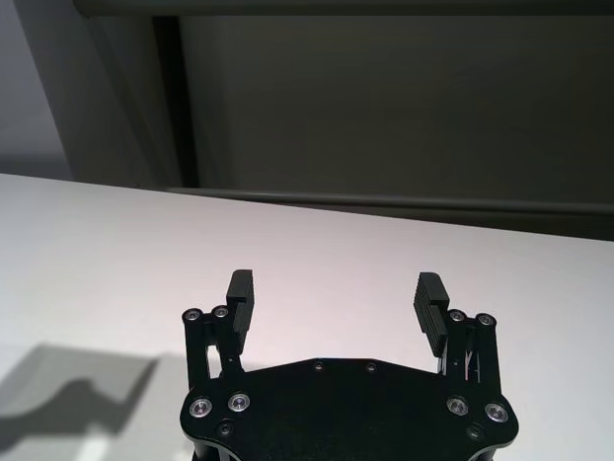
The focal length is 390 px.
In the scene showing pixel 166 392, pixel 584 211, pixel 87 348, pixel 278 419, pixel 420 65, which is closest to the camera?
pixel 278 419

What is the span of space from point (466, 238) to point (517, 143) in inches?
22.91

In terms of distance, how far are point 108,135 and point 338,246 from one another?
545 mm

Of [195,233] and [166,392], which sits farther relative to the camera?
[195,233]

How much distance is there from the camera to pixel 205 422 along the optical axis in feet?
0.331

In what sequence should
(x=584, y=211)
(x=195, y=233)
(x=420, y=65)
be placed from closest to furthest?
(x=195, y=233), (x=584, y=211), (x=420, y=65)

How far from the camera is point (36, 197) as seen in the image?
516 mm

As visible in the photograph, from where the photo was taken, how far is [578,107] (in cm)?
81.4

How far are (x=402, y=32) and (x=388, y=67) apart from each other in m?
0.071

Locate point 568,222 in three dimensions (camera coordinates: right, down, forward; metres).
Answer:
(0.621, -0.019, 0.914)

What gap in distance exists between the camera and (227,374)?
0.114 meters

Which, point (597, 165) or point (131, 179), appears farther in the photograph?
point (597, 165)

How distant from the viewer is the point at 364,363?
11.6cm

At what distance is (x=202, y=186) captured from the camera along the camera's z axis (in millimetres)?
1038

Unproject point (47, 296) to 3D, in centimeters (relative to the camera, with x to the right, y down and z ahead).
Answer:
(-23.0, 5.9, 34.3)

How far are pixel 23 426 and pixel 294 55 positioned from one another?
31.08 inches

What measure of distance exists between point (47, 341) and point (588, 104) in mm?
1006

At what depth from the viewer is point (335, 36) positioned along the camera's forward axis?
2.644 ft

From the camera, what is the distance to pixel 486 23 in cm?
76.1

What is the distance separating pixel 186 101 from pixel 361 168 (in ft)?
1.498

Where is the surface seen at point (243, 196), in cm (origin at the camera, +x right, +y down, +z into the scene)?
(-13.1, -6.9, 80.6)

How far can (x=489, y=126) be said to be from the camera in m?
0.859
